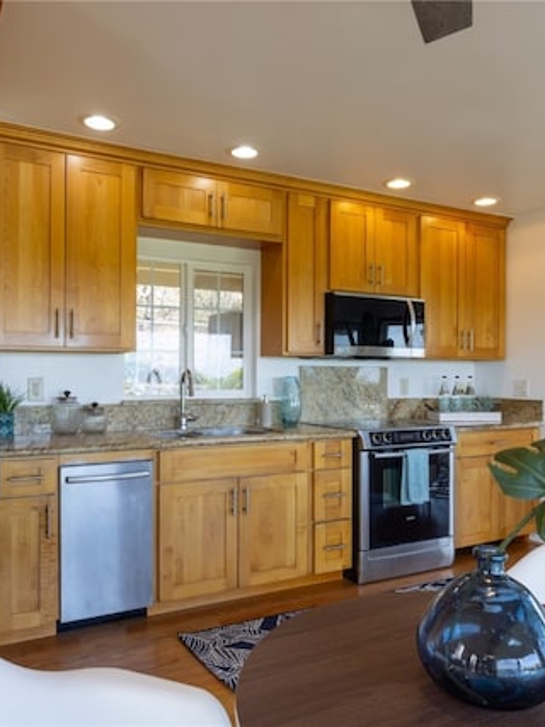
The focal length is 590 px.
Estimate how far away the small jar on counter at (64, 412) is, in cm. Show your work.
Edges: (66, 389), (66, 434)
True size ≈ 24.2 cm
Size in pixels = 434 - 389 = 45 px
Depth = focal length × true size / size in pixels = 590 × 24.2 / 45 = 317.3 cm
